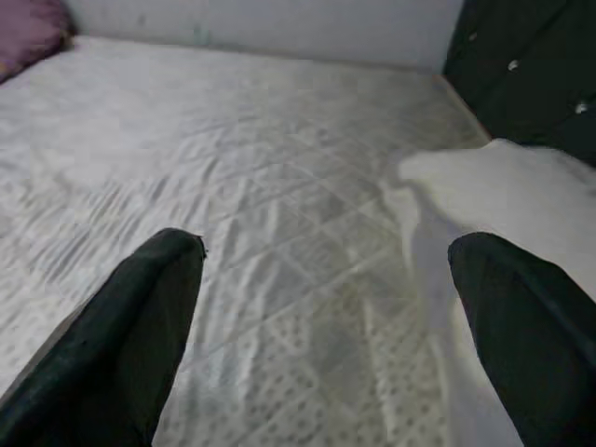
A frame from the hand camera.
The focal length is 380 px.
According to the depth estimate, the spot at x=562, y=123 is 27.8 inches from the camera.
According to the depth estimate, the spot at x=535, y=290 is 2.8 inches from the camera.
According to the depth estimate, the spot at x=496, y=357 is 3.3 inches from the camera.
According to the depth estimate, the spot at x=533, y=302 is 2.8 inches from the camera.
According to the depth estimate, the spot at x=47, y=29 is 44.4 inches from the camera.
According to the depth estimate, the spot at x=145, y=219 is 24.0 inches from the camera.
